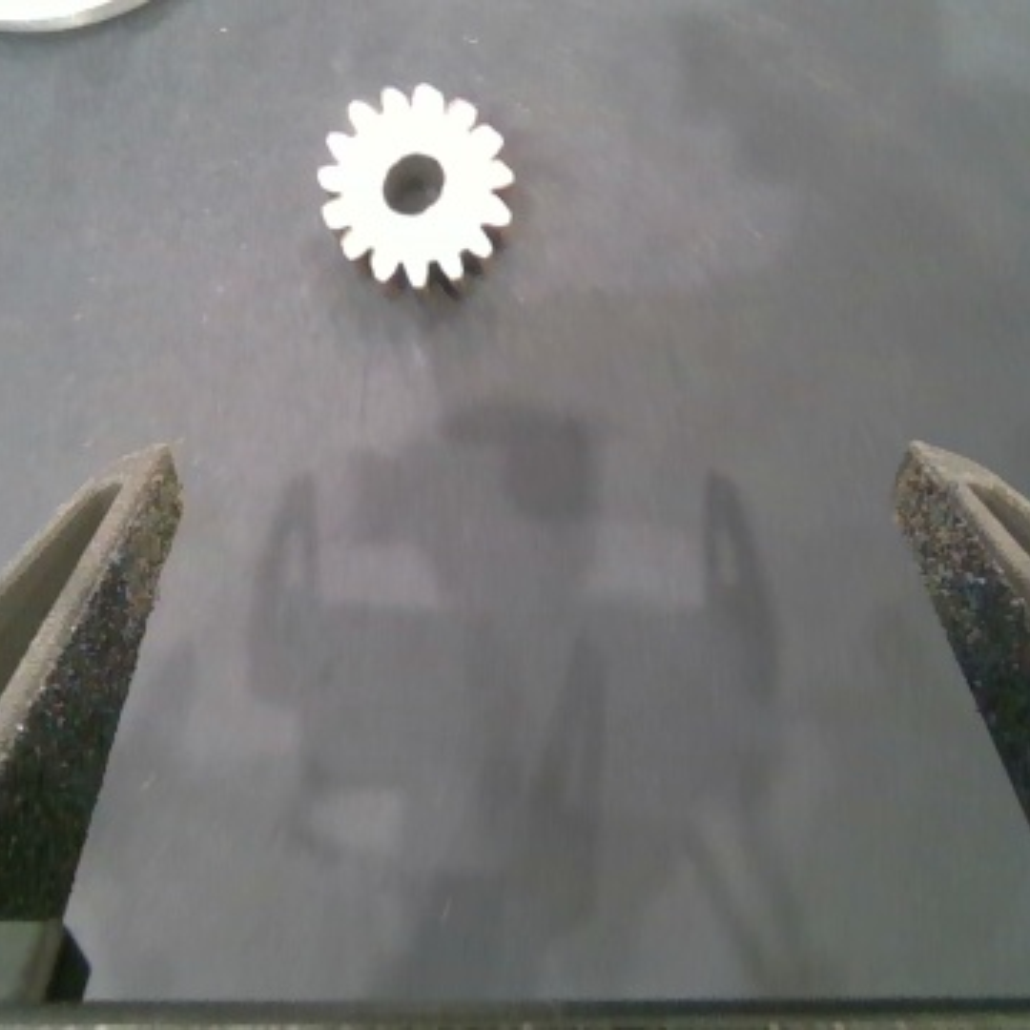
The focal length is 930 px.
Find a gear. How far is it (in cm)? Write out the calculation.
Pixel: (416, 175)
Opposite edges: (333, 199), (511, 172)
Size in the image = sqrt((511 - 333)^2 + (199 - 172)^2) = 180 px
Actual size ≈ 4.2 cm
Distance = focal length * actual size / size in the image = 930 * 4.2 / 180 = 21.7 cm
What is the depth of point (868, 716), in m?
0.231
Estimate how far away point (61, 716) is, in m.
0.089
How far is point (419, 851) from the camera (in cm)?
24.1
